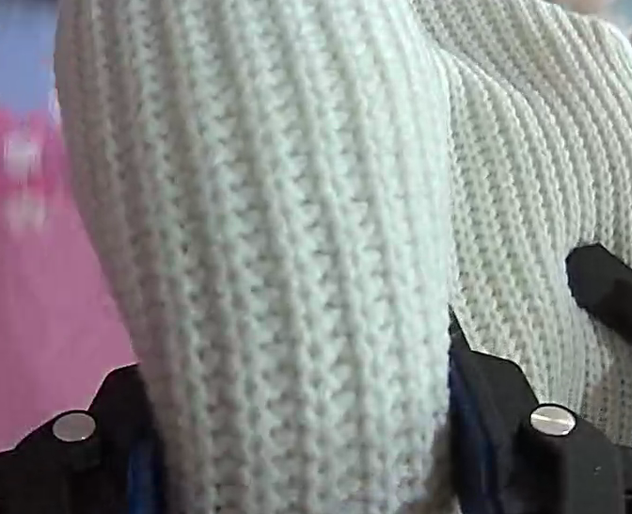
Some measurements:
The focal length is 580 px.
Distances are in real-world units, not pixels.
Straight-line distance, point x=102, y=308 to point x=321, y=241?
15.8 in
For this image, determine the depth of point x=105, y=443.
3.2 in
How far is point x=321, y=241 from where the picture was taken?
3.1 in
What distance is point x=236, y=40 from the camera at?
3.1 in
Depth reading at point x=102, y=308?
17.3 in
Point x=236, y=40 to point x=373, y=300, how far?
1.7 in
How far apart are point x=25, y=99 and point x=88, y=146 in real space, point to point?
18.8 in
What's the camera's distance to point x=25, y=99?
18.8 in
